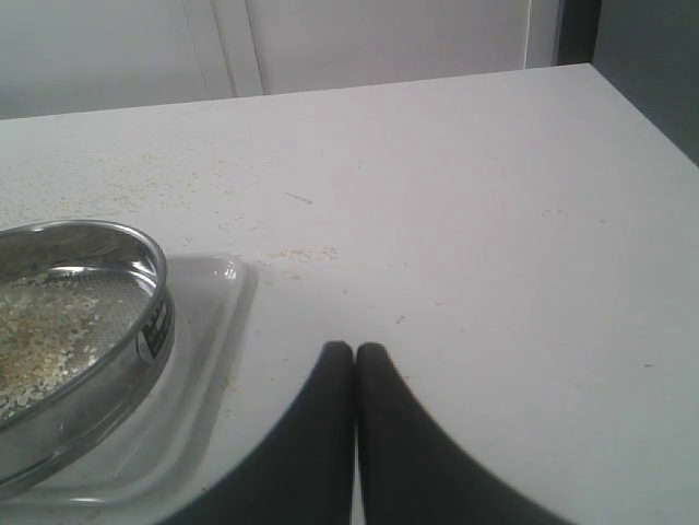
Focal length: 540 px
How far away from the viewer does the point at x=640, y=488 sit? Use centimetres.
25.1
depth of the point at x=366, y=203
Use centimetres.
47.3
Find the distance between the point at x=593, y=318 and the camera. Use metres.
0.339
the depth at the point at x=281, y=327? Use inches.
14.2
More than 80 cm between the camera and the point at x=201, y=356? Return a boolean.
False
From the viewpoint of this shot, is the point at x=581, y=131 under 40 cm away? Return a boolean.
False
